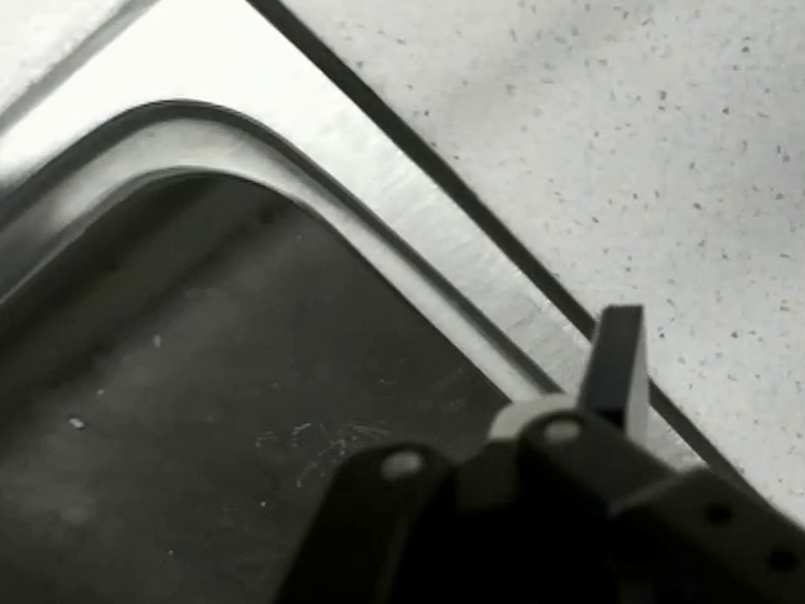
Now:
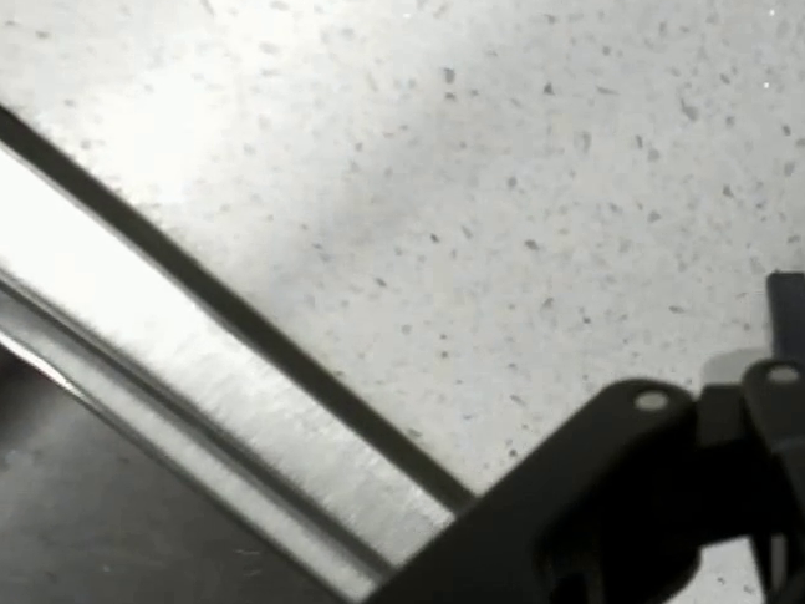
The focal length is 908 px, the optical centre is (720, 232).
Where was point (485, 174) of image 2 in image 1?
[676, 160]
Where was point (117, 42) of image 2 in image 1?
[449, 53]
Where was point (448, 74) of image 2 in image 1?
[663, 95]
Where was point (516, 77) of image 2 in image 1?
[707, 101]
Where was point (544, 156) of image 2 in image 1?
[716, 152]
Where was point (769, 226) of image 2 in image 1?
out of view
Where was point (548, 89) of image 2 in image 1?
[725, 110]
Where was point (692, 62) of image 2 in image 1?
out of view
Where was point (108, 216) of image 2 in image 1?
[423, 161]
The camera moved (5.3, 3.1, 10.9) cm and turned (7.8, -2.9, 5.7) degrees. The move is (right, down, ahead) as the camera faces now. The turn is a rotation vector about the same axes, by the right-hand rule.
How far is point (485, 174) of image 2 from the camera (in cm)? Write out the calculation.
Match in image 1: (676, 160)
Lens distortion: small
With the camera's turn undone = (676, 160) rotated by (-7.8, 2.9, -5.7) degrees = (721, 286)
Parallax in x = 721 - 485 = 236 px
Pixels from centre = 721 - 720 = 1 px
Depth = (focal length * move right - pixels from centre * move ahead) / parallax = (908 * 5.3 - 1 * 10.9) / 236 = (4812.4 - 10.9) / 236 = 4801.5 / 236 = 20.3 cm
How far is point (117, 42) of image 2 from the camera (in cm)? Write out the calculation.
Match in image 1: (449, 53)
Lens distortion: small
With the camera's turn undone = (449, 53) rotated by (-7.8, 2.9, -5.7) degrees = (492, 205)
Parallax in x = 492 - 117 = 375 px
Pixels from centre = 492 - 720 = -228 px
Depth = (focal length * move right - pixels from centre * move ahead) / parallax = (908 * 5.3 - (-228) * 10.9) / 375 = (4812.4 - (-2485.2)) / 375 = 7297.6 / 375 = 19.5 cm
